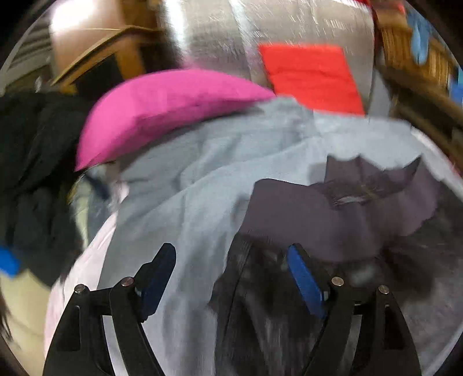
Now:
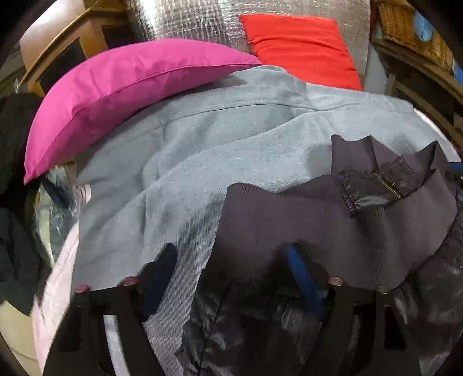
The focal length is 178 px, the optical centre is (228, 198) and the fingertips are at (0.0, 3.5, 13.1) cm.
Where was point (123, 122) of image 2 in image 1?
[166, 134]
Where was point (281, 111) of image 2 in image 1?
[291, 136]
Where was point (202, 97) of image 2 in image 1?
[231, 122]
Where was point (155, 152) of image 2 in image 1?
[192, 162]
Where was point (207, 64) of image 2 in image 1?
[237, 98]
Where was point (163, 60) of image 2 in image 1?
[205, 92]
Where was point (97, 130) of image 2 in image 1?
[148, 138]
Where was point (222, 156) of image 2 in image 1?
[245, 169]
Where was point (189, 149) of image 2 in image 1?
[219, 162]
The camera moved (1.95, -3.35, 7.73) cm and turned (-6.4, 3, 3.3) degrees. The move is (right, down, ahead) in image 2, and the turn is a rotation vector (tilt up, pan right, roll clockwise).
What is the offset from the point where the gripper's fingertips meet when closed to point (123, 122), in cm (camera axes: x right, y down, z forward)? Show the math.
In image 1: (166, 134)
Lens distortion: too large to triangulate
Depth ≈ 24.4 cm
Right of the camera ≈ -17.9 cm
Down from the camera ≈ -13.0 cm
Offset = (right, down, depth) − fingertips = (-17.9, -13.0, 24.4) − (0.0, 3.5, 13.1) = (-17.9, -16.5, 11.3) cm
Between the fingers? no
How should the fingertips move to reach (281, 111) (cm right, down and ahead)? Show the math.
In image 1: (291, 136)
Lens distortion: too large to triangulate
Depth ≈ 28.5 cm
Right of the camera ≈ 9.7 cm
Down from the camera ≈ -15.8 cm
Offset = (right, down, depth) − fingertips = (9.7, -15.8, 28.5) − (0.0, 3.5, 13.1) = (9.7, -19.3, 15.4) cm
Between the fingers? no
